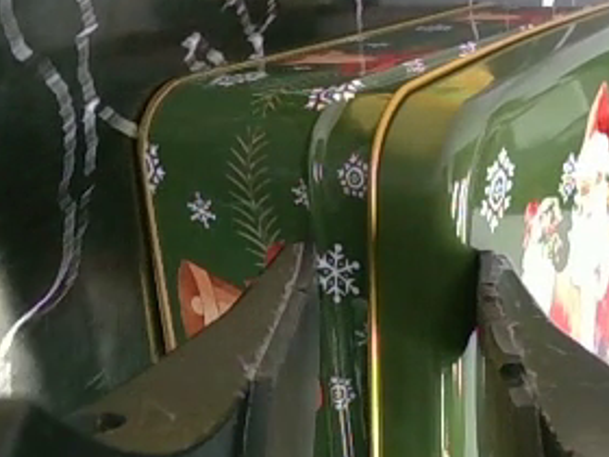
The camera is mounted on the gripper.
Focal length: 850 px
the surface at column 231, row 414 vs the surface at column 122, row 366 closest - The surface at column 231, row 414
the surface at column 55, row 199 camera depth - 15.9 cm
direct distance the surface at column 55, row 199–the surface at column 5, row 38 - 3.0 cm
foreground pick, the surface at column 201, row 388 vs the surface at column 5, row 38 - The surface at column 201, row 388
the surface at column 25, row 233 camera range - 15.4 cm
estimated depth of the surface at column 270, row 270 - 13.7 cm
